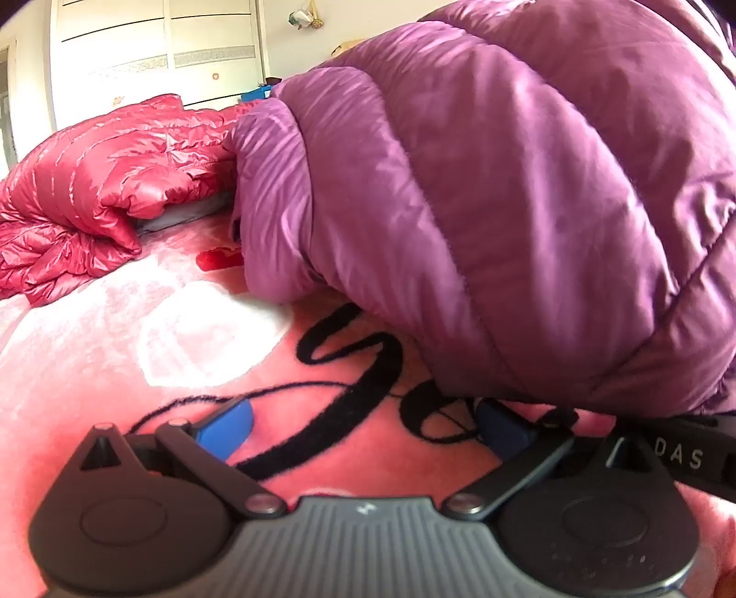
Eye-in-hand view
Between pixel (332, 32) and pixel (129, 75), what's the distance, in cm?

130.7 centimeters

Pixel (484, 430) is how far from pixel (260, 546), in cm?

10.5 centimeters

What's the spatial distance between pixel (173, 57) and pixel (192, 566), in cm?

257.3 centimeters

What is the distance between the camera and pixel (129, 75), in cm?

129.6 centimeters

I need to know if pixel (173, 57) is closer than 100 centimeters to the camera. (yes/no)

no

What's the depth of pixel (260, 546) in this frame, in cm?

4.9 centimeters

